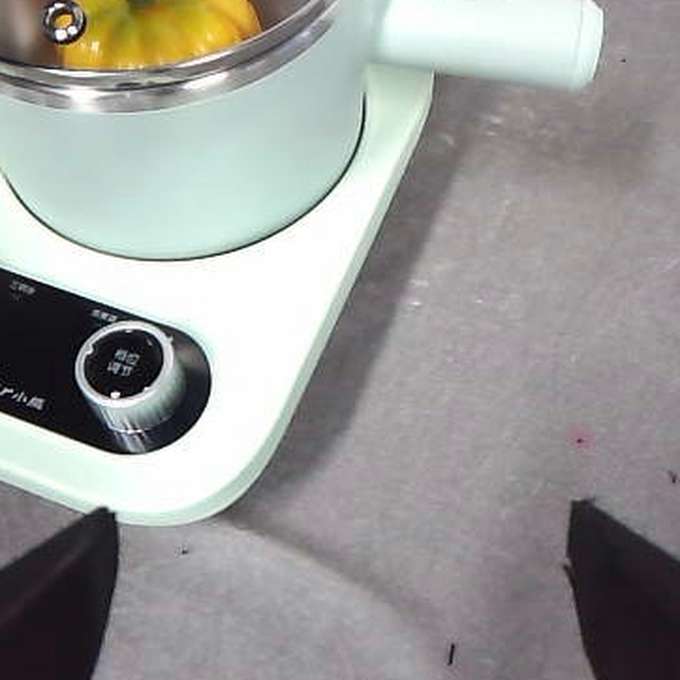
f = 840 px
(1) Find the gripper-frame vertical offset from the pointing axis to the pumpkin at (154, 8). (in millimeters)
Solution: 69 millimeters up
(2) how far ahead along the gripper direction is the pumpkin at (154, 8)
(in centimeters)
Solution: around 23 centimeters
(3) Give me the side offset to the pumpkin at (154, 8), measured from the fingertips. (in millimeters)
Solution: 69 millimeters left
